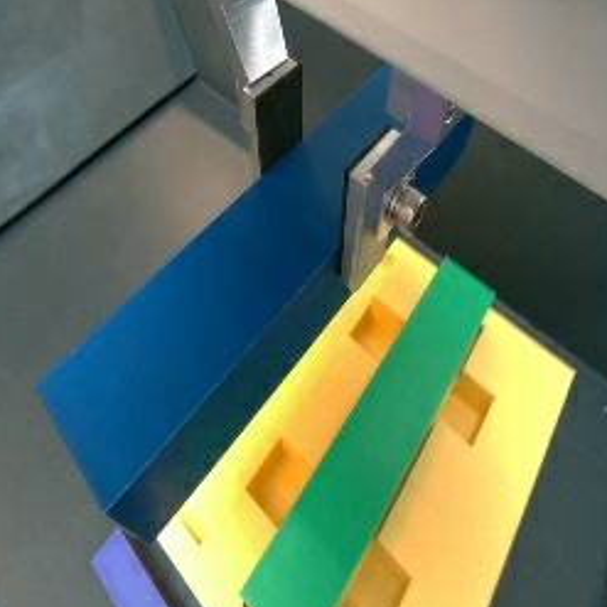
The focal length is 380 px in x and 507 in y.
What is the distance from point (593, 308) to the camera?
0.295 meters

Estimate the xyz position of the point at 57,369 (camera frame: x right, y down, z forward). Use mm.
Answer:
(-82, 17, 124)

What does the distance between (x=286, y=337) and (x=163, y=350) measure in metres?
0.043

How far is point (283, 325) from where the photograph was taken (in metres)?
0.137

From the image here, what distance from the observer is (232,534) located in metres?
0.213

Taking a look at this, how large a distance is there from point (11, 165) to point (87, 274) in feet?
0.414

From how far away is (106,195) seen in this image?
39.8cm

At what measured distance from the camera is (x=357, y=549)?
0.607ft

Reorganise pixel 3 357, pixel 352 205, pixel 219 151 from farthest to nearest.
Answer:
pixel 219 151, pixel 3 357, pixel 352 205

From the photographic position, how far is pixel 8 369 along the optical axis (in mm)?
312

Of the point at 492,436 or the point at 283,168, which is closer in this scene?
the point at 283,168

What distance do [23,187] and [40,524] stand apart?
25.9 cm

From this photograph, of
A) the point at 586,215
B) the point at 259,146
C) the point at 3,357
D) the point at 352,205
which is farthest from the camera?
the point at 3,357

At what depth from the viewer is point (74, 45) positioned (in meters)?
0.408

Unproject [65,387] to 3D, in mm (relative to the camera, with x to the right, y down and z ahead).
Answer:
(-77, 20, 122)

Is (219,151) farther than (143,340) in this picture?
Yes

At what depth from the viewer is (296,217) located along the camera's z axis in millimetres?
152

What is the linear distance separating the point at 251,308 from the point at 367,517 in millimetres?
110

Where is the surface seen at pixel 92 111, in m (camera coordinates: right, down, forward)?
(-0.235, -0.160, 0.418)

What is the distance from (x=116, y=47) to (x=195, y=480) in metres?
0.433

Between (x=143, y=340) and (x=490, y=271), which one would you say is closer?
(x=143, y=340)

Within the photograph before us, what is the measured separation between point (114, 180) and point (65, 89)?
3.55 inches

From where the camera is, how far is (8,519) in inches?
10.37
